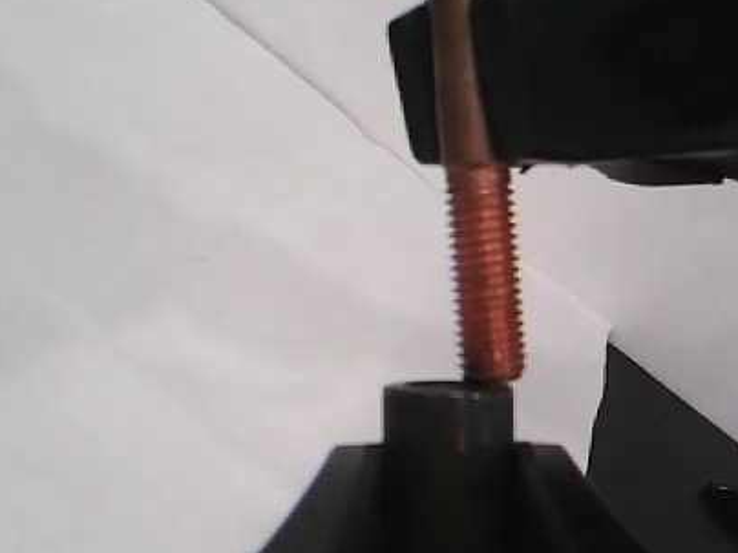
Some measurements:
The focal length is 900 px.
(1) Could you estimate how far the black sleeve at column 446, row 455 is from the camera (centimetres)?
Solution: Approximately 10.6 centimetres
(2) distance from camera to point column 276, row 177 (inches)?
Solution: Approximately 26.5 inches
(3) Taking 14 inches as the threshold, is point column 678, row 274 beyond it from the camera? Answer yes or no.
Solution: Yes
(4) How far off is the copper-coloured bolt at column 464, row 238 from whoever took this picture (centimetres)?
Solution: Approximately 12.1 centimetres
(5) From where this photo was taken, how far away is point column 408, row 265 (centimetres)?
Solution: Approximately 68.9 centimetres
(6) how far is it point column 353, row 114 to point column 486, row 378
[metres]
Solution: Approximately 0.685 metres
